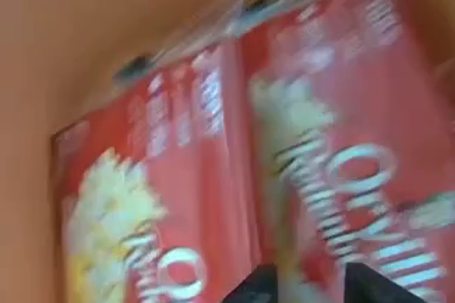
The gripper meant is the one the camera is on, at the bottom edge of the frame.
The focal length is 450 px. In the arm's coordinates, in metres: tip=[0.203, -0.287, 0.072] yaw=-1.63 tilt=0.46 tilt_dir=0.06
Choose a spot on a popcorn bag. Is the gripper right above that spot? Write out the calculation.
Popcorn bag: pixel (380, 207)
Going straight down, the gripper lands at: (312, 285)
Gap right in the picture ~ 0.019 m
Gap up in the picture ~ 0.021 m
Picture right, in the arm's axes = (cos(yaw), sin(yaw)) = (cos(-1.63), sin(-1.63)) = (-0.059, -0.998)
Picture up, in the arm's axes = (-sin(yaw), cos(yaw)) = (0.998, -0.059)
Move = gap right * picture right + gap up * picture up = 0.019 * (-0.059, -0.998) + 0.021 * (0.998, -0.059) = (0.020, -0.020) m
Target = tip + move = (0.203, -0.287) + (0.020, -0.020) = (0.223, -0.307) m
Distance to move = sqrt(0.020**2 + (-0.020)**2) = 0.028 m
Lined up (within 0.02 m)? 0.028 >= 0.02, so no
